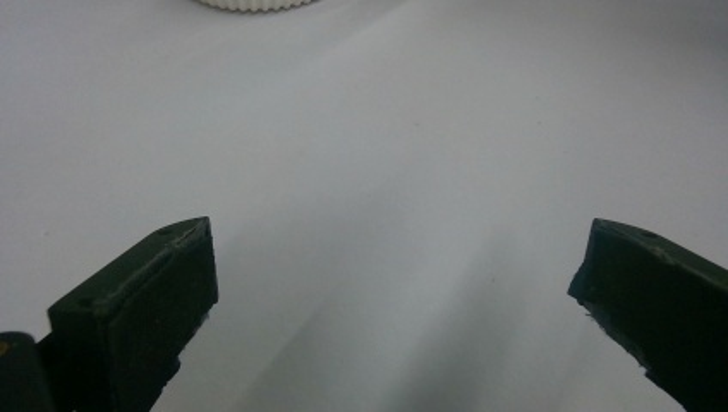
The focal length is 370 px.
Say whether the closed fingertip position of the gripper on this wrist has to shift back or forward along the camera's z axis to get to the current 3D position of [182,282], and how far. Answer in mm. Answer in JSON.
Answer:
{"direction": "back", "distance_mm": 40}

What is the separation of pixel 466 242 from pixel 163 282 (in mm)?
113

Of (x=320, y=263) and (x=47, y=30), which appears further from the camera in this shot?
(x=47, y=30)

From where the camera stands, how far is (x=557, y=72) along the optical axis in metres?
0.220

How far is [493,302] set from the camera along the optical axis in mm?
136

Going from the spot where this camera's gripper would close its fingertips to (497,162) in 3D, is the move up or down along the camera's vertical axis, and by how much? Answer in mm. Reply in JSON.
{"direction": "up", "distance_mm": 28}

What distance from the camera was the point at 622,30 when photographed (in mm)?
252

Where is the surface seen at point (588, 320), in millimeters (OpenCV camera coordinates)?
(81, 41, 133)

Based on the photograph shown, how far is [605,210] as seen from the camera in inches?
6.39

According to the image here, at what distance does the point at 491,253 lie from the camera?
14.8cm

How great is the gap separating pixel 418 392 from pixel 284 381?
0.139 ft

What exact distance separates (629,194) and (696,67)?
13.1 centimetres

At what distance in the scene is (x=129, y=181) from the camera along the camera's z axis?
0.162 m

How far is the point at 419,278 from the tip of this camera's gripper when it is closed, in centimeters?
3.5

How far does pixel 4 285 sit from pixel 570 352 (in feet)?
0.658

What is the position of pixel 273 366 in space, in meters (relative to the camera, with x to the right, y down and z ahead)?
(-0.029, 0.052, 0.120)

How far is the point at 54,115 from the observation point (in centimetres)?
18.3

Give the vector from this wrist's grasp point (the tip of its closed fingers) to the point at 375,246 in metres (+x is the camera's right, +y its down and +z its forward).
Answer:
(-0.005, 0.008, 0.034)

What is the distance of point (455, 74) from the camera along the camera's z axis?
21.5cm

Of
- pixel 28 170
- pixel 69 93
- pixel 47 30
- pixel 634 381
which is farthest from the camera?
pixel 47 30

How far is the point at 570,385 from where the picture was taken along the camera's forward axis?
120 mm

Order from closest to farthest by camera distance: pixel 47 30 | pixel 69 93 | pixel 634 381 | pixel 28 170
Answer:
1. pixel 634 381
2. pixel 28 170
3. pixel 69 93
4. pixel 47 30

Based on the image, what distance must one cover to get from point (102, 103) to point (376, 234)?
0.159 meters

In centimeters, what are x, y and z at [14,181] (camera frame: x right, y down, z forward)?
(-15.1, -1.1, 16.0)

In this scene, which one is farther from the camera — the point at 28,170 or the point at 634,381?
the point at 28,170

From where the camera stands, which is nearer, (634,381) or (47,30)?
(634,381)

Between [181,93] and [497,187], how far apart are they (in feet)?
0.549
